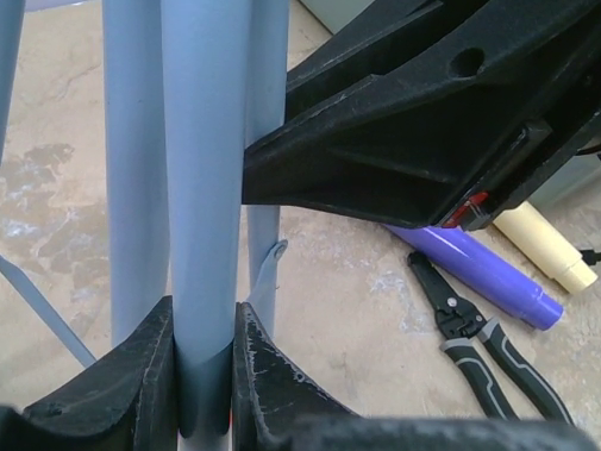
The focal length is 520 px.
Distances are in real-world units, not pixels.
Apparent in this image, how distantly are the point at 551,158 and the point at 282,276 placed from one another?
24.7 cm

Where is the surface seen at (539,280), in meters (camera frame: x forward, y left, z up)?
(0.467, -0.202, -0.047)

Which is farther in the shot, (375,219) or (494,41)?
(375,219)

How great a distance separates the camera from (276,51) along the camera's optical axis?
12.9 centimetres

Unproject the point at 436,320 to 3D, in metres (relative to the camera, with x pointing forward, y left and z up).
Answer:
(0.410, -0.102, -0.073)

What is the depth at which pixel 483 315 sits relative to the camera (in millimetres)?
418

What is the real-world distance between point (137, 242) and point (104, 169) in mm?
300

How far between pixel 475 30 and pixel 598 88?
0.141ft

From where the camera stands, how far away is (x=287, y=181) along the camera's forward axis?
0.167 metres

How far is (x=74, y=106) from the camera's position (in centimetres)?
42.8

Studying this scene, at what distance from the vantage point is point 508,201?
0.600 ft

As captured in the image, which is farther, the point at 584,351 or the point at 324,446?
the point at 584,351

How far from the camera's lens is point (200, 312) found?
0.099 m

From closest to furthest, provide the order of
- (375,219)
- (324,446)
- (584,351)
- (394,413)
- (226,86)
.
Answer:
(324,446), (226,86), (375,219), (394,413), (584,351)

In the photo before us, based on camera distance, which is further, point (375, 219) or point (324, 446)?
point (375, 219)

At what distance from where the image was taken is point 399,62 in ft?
0.538

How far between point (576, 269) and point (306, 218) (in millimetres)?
227

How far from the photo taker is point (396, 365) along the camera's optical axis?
0.379m

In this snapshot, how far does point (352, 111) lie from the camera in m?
0.152

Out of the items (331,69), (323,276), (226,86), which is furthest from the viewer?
(323,276)

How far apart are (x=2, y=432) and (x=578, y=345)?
1.579ft

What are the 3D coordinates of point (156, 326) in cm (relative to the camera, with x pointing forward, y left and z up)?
(11.4, 3.3, -2.3)

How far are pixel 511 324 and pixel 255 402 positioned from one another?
39.7 cm
